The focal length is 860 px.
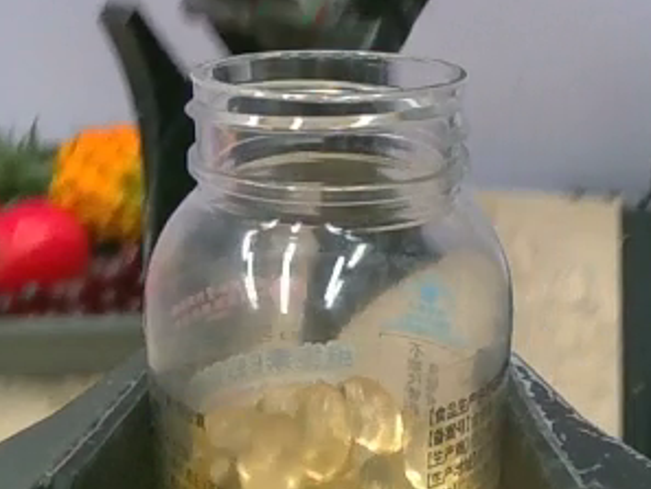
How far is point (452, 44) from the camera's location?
74.9 centimetres

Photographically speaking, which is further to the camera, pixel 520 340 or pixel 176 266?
pixel 520 340

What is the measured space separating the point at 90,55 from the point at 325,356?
0.82 metres

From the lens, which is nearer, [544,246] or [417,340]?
[417,340]

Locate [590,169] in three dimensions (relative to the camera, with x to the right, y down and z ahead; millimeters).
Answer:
(247, -69, 780)

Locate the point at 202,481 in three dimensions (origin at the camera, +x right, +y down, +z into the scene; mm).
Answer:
(-15, 30, 109)

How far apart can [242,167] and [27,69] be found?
33.74 inches

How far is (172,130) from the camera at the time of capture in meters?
0.37

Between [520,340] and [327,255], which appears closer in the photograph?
[327,255]

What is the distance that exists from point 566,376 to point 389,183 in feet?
1.63

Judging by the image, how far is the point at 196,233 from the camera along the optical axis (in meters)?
0.11

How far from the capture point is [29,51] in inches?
34.55

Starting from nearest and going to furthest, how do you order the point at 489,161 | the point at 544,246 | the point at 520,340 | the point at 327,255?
the point at 327,255 < the point at 520,340 < the point at 544,246 < the point at 489,161

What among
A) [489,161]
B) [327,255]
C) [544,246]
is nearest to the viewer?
[327,255]

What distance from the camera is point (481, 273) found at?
0.369ft

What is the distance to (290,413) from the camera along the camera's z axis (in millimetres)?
104

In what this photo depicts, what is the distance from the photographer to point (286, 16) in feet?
1.02

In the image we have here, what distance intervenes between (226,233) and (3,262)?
580 mm

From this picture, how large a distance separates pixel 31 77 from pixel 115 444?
85.7 cm

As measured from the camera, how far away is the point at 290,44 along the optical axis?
31.8 centimetres

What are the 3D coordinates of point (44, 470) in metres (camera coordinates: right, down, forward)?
(-0.030, 0.024, 0.093)

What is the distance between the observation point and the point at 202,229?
10.9 cm
